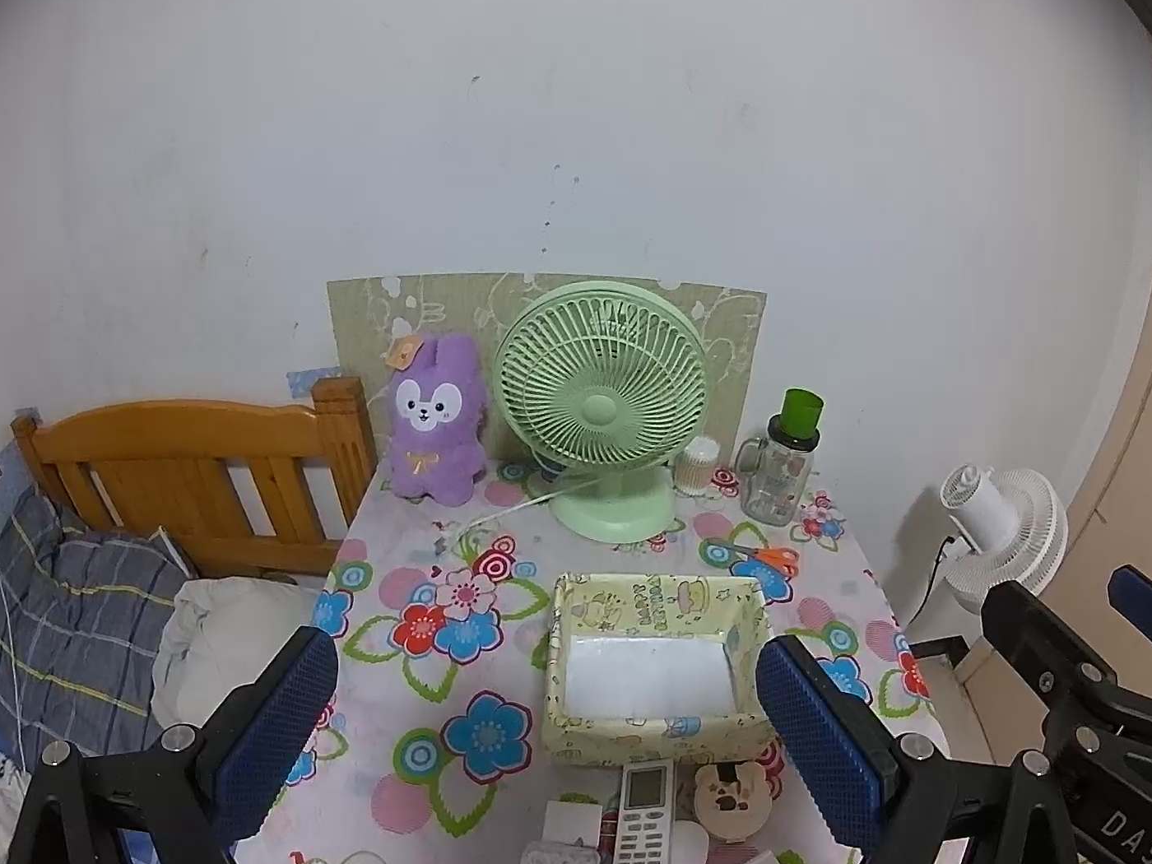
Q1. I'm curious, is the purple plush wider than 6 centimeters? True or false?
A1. true

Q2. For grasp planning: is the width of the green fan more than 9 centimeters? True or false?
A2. true

